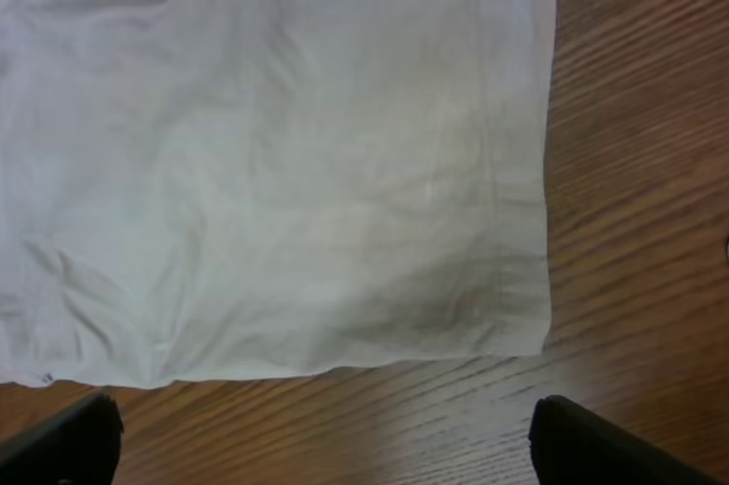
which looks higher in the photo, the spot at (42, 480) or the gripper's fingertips The gripper's fingertips
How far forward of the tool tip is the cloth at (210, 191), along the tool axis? 206 mm
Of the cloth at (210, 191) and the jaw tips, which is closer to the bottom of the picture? The jaw tips
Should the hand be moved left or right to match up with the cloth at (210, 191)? Left
